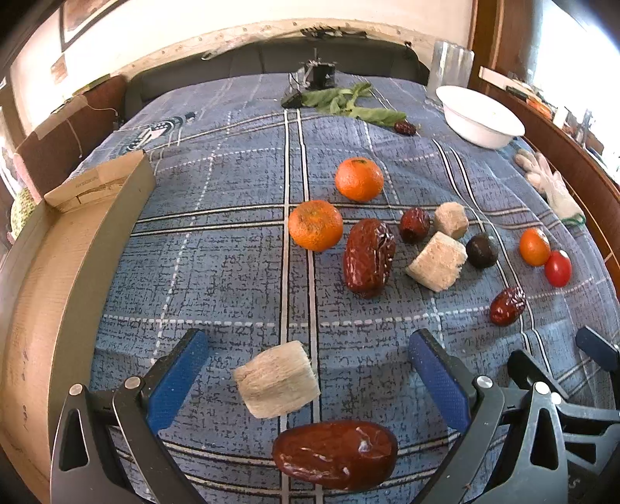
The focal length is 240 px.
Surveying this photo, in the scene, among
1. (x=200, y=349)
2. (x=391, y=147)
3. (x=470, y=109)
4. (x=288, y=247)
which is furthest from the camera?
(x=470, y=109)

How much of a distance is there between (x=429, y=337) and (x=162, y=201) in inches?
8.71

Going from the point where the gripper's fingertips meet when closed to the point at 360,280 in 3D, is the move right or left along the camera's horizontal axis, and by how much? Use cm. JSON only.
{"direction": "right", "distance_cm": 2.6}

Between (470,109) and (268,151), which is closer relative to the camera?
(268,151)

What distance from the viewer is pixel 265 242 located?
0.151m

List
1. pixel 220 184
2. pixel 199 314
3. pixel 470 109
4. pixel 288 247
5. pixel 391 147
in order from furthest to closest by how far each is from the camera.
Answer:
pixel 470 109 > pixel 391 147 > pixel 220 184 > pixel 288 247 > pixel 199 314

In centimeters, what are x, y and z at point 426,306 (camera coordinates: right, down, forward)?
(6.7, 2.6, 12.2)

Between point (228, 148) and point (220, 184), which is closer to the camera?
point (220, 184)

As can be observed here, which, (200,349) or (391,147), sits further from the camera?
(391,147)

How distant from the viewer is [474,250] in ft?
0.430

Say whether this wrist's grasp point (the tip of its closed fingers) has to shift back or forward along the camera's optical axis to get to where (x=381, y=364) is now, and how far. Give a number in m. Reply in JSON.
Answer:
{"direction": "back", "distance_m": 0.026}

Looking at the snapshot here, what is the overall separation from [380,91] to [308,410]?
50.9cm

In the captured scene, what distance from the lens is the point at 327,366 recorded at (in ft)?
0.345

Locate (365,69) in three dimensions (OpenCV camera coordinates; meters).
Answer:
(0.287, -0.976, 0.898)

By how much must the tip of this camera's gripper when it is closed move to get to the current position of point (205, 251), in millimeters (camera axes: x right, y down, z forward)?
(-67, -41, 15)

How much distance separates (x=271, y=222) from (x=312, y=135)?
0.432 feet

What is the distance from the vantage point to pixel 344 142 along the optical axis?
0.225m

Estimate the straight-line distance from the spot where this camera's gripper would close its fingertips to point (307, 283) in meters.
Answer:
0.022

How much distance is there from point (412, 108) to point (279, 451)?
452 mm

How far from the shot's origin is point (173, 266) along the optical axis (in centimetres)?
13.8

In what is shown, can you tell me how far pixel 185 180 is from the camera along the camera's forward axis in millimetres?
193

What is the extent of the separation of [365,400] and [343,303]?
5.2cm

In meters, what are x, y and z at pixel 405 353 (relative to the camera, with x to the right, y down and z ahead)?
(0.049, 0.047, 0.107)

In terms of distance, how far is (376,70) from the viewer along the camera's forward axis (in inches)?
35.23

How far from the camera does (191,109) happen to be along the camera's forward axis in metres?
0.342

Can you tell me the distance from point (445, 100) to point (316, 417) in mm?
404

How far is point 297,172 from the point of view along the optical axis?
0.190 meters
